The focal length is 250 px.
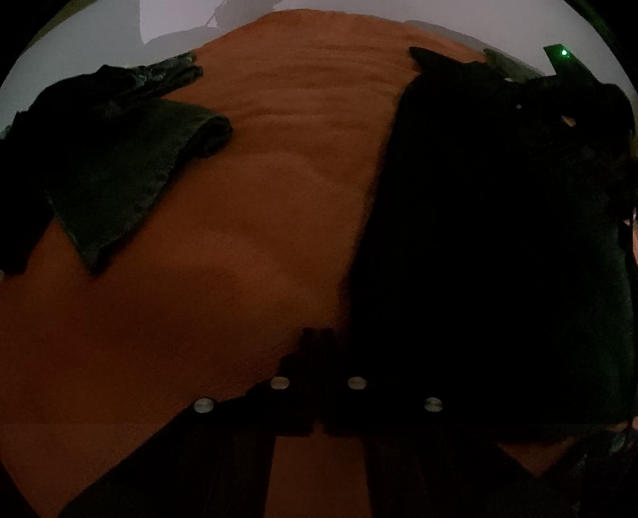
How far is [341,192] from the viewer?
142 mm

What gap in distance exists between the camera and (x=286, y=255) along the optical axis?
124 millimetres

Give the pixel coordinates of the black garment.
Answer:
(491,247)

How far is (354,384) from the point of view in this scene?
0.253ft

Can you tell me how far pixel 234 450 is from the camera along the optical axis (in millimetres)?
48

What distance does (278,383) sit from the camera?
7.9 centimetres

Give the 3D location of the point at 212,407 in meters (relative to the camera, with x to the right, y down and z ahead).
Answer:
(-0.033, 0.045, 0.065)

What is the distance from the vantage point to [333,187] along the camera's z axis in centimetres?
14.3

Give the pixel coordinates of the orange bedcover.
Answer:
(259, 207)

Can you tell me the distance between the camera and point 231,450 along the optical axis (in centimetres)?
4.8

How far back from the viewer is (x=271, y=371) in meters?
0.103
